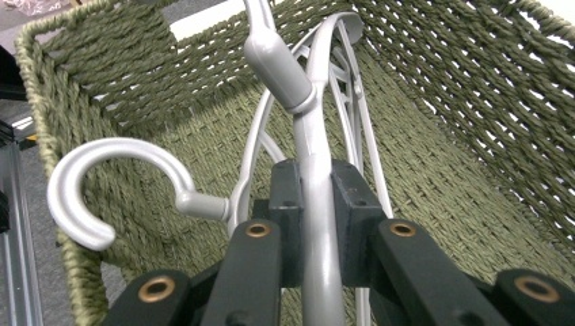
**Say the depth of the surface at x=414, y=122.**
10.2 inches

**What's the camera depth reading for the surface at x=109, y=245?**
4.7 inches

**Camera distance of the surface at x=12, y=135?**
43.8 inches

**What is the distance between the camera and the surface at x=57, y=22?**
7.0 inches

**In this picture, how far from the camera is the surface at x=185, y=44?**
9.1 inches

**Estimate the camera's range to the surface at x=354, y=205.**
3.1 inches

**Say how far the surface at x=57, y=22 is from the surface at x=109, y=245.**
5.8 inches

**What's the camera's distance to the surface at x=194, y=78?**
10.2 inches

